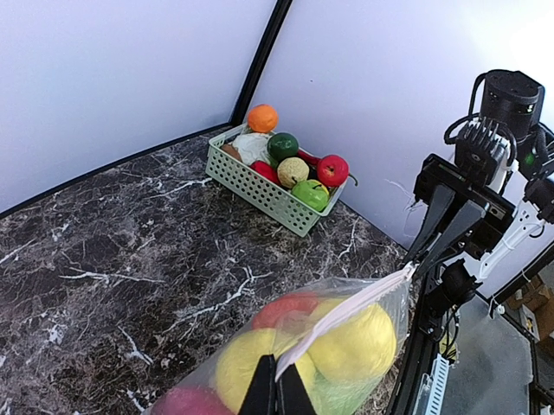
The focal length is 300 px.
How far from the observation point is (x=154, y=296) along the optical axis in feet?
1.353

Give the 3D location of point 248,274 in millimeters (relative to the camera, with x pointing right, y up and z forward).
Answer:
(-38, -115, 512)

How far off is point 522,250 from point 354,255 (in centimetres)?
52.3

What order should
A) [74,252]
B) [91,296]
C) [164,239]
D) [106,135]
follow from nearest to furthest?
1. [91,296]
2. [74,252]
3. [164,239]
4. [106,135]

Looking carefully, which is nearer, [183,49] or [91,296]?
[91,296]

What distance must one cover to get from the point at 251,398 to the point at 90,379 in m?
0.356

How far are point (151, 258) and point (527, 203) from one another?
2.277ft

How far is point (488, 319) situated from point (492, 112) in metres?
0.753

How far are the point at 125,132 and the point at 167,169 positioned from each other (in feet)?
0.418

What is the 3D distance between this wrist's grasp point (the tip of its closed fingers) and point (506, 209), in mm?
234

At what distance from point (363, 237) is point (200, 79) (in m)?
0.570

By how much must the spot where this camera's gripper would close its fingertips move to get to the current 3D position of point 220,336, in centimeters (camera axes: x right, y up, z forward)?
(-7.5, -13.5, 31.6)

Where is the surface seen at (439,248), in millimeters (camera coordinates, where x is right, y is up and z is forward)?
(136, -32, 211)

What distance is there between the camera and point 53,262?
37.2 centimetres

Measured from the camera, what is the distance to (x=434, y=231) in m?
0.231

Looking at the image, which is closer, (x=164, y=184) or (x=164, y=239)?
(x=164, y=239)

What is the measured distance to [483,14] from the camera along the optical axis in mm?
464

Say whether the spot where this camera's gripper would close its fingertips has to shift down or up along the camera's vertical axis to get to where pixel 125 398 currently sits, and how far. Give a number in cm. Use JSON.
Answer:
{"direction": "down", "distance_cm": 18.3}

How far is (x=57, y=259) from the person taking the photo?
37.9 cm

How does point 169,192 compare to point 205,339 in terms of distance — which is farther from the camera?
point 169,192

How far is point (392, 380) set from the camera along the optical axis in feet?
1.443

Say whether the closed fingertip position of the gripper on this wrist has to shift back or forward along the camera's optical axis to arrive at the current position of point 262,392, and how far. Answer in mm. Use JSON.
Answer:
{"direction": "back", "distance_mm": 25}

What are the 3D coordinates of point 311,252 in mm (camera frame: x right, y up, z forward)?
(87, -90, 612)

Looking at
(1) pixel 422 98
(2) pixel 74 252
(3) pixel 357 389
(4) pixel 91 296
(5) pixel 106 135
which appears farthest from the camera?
(1) pixel 422 98

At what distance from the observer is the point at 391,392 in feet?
1.382

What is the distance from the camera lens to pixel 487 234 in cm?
22.2

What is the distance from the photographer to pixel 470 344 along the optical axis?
567mm
